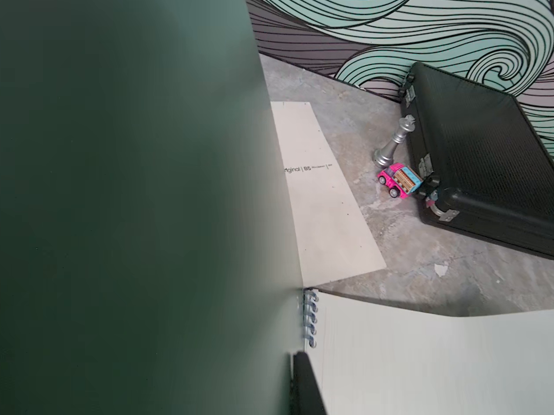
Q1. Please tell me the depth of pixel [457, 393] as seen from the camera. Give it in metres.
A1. 0.273m

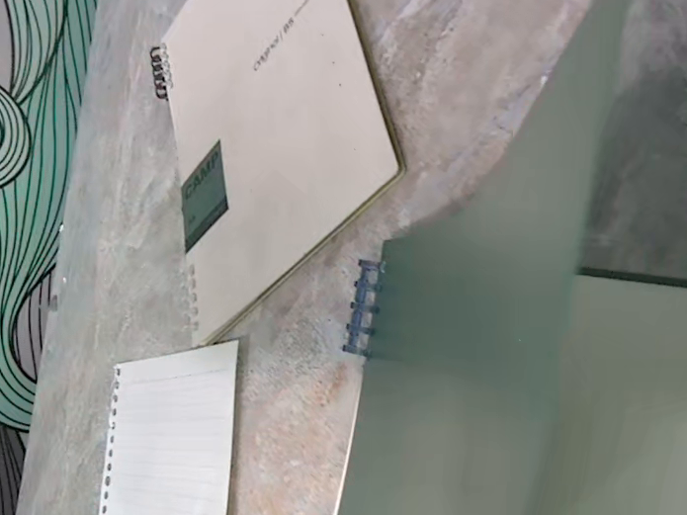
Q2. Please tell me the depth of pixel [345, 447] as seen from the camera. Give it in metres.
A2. 0.314m

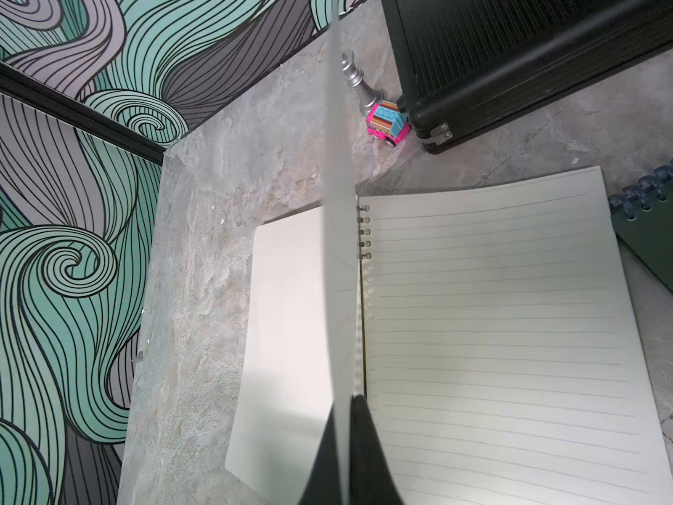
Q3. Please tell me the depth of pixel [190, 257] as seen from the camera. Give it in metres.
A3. 0.463m

